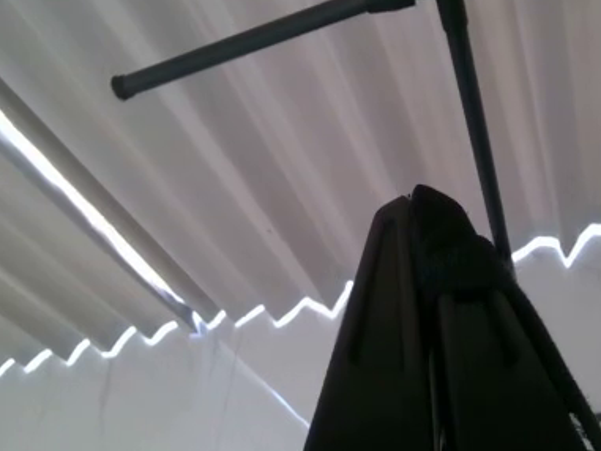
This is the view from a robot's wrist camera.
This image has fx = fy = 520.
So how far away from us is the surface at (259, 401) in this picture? 1.53 metres
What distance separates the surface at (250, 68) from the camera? 1.14 metres
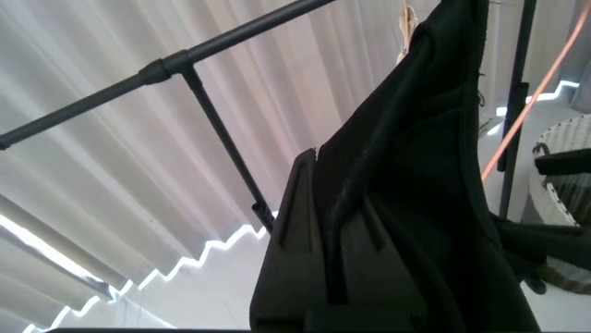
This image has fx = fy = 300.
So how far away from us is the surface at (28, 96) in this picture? 0.96 metres
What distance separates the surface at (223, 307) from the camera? 1.38 metres
